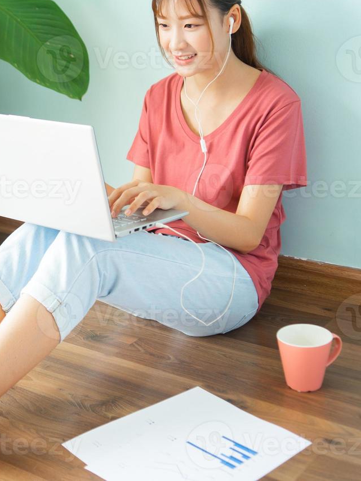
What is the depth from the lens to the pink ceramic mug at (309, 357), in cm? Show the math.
Edge pixels: (309, 323), (309, 392)
Actual span across the view ≈ 13.0 cm
Span in the image = 392 − 323 = 69 px
Focal length ≈ 770 px
Depth = focal length × actual span ÷ span in the image = 770 × 13.0 ÷ 69 = 145.1 cm
